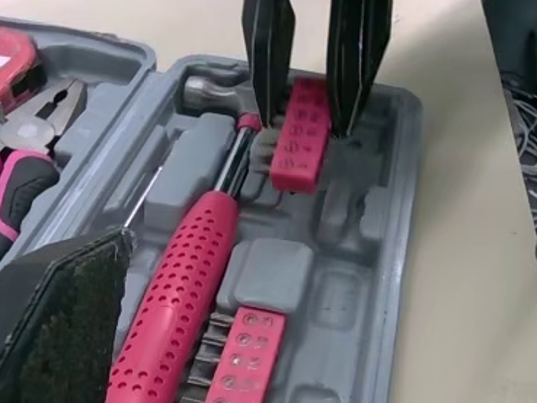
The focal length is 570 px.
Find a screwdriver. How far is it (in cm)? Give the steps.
Pixel: (176, 301)
Edges: (157, 268), (216, 289)
Apparent size = √((216 - 157)² + (289 - 268)²) = 63 px
Physical size ≈ 2.1 cm
Distance from the camera = focal length × physical size / apparent size = 570 × 2.1 / 63 = 19.0 cm
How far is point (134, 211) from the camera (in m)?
0.214
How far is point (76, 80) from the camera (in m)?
0.255
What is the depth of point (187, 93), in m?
0.254
